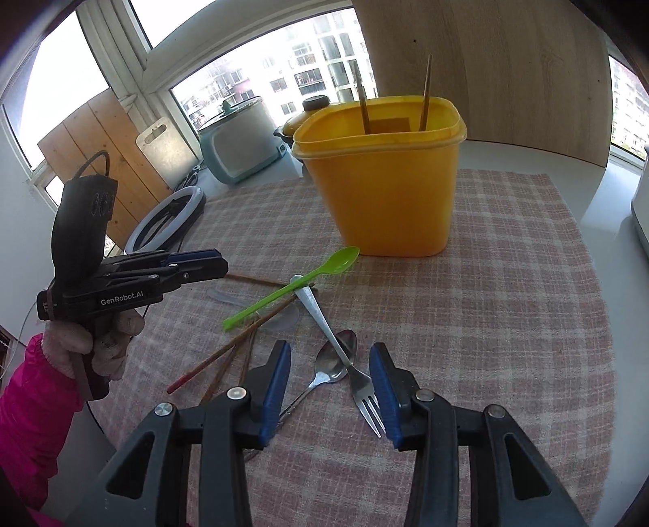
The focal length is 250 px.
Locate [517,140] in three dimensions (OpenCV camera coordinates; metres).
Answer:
(0.376, -0.278, 0.322)

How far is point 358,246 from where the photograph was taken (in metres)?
0.262

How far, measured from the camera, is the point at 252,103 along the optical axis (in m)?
0.395

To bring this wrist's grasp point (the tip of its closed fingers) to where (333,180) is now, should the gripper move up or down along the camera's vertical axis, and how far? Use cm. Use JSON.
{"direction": "up", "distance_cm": 11.8}

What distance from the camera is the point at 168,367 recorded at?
0.864 feet

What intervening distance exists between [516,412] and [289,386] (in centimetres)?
20.1

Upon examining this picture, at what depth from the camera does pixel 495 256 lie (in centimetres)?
22.2

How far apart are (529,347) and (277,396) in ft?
0.696

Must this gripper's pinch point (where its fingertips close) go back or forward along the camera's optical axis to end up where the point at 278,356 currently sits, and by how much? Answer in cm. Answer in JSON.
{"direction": "back", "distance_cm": 2.6}

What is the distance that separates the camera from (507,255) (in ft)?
0.715

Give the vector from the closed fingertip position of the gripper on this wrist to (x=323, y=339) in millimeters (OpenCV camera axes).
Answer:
(-5, 17, 101)

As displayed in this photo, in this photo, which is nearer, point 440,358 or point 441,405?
point 441,405

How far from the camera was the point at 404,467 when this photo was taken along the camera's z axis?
145 mm

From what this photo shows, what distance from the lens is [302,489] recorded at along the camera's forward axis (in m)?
0.152

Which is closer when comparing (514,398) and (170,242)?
(514,398)

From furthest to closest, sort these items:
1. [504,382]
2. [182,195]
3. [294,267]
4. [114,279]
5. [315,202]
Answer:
1. [182,195]
2. [315,202]
3. [294,267]
4. [504,382]
5. [114,279]

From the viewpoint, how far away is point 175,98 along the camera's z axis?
1.684ft

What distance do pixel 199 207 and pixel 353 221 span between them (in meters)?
0.392

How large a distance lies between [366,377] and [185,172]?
0.794m

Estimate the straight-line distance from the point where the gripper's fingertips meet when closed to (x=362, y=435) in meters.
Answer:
0.098

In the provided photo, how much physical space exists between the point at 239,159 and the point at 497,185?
47.5cm

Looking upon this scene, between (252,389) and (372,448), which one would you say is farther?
(372,448)

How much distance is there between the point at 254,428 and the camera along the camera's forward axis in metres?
0.066

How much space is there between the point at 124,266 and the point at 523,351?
1.182ft

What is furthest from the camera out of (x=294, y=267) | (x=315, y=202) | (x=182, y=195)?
(x=182, y=195)

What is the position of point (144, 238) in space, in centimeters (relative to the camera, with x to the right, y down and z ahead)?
(-48.4, -11.6, 52.5)

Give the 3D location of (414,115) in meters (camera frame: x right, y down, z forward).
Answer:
(0.091, -0.172, 0.205)
